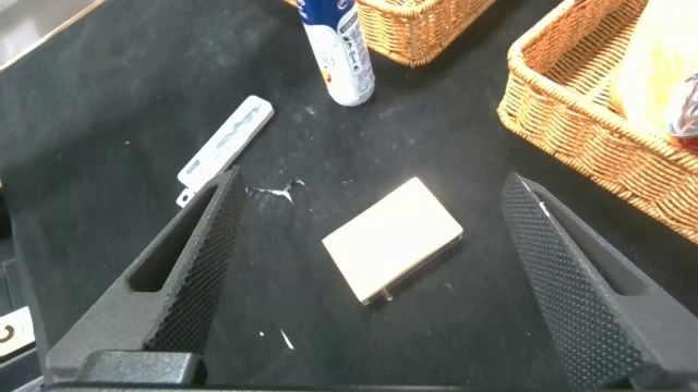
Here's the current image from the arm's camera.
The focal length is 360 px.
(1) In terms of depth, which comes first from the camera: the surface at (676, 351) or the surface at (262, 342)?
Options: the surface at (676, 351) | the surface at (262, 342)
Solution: the surface at (676, 351)
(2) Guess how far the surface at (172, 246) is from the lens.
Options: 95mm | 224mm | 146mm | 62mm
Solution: 95mm
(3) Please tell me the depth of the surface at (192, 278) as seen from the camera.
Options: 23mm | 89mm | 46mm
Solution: 89mm
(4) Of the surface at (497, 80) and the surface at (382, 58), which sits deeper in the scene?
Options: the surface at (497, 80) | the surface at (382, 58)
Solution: the surface at (382, 58)
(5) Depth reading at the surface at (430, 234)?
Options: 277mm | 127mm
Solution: 277mm
